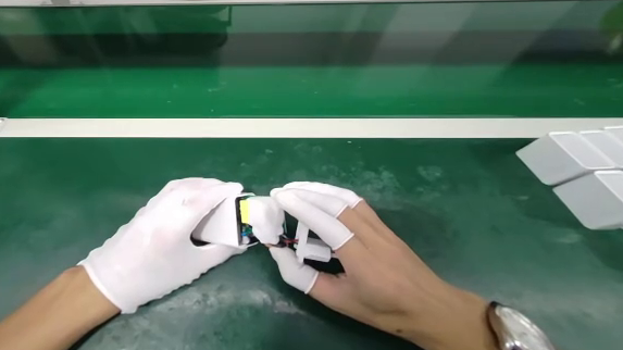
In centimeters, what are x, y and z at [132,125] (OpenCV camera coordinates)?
(-21.2, -7.0, 37.3)

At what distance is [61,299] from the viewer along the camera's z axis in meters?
0.256

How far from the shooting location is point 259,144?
1.433ft

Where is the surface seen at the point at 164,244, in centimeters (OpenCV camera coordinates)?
(-11.3, 7.2, 27.2)

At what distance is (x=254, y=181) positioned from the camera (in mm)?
405

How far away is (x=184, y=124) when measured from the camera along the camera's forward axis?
0.381 metres

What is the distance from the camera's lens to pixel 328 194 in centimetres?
30.1

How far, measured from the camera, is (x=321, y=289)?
305 mm

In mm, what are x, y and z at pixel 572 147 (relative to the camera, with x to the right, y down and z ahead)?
(269, -50, 465)

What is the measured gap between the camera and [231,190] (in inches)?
12.61

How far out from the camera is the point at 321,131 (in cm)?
41.7

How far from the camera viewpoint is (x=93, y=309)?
0.859ft
